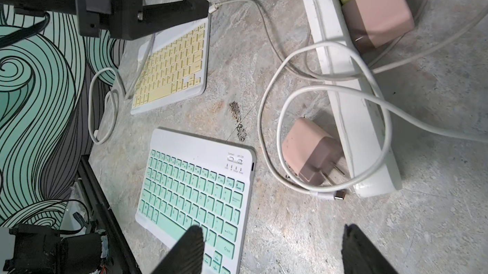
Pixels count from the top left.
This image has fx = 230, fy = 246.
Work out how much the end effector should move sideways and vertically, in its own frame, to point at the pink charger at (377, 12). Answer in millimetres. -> Right by 86 millimetres / up by 67 millimetres
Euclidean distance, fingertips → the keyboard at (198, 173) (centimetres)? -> Roughly 24.7 centimetres
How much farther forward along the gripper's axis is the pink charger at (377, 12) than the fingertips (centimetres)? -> Roughly 13.5 centimetres
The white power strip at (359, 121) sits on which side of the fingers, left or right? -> Right
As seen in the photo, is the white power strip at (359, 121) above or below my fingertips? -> Above
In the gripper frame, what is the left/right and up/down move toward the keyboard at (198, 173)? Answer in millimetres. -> Left by 97 millimetres / down by 132 millimetres
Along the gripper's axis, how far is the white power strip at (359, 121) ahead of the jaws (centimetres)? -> Roughly 7.7 centimetres
